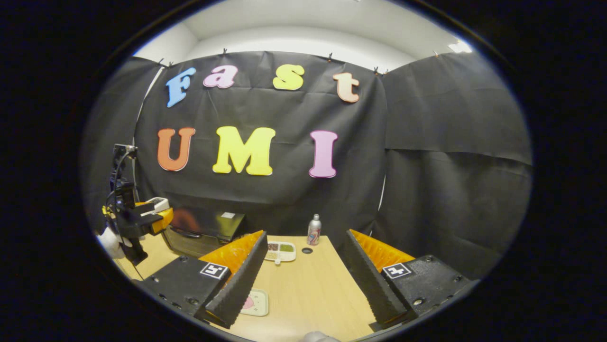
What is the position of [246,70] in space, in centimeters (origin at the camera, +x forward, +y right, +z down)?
(72.2, -38.7, -79.1)

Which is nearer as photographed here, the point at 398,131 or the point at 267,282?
the point at 267,282

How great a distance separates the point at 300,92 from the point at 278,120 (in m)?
0.255

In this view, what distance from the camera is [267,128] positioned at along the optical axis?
0.793 meters

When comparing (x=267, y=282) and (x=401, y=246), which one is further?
(x=401, y=246)

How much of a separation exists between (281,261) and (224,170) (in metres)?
0.620

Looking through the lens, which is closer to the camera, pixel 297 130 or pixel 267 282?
pixel 267 282

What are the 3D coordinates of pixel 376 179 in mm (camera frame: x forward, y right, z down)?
(905, 471, 37)

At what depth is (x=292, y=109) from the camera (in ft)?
2.656

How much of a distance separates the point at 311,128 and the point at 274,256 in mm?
769

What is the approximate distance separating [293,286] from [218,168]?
76.1 cm

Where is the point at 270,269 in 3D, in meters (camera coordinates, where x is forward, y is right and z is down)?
(0.484, -0.138, 0.429)

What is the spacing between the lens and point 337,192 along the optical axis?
885 millimetres

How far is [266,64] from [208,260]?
3.796 feet

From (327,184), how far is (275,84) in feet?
2.539

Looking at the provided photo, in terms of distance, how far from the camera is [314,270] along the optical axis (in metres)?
0.500

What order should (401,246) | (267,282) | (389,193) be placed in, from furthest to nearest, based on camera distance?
(389,193) > (401,246) > (267,282)

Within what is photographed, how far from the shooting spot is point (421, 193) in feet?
1.991

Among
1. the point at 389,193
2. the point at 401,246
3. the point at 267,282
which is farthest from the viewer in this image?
the point at 389,193

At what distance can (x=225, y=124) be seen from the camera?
2.440 feet

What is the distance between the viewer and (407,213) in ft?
2.230

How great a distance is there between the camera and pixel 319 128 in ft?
2.736

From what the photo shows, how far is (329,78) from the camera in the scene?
32.37 inches
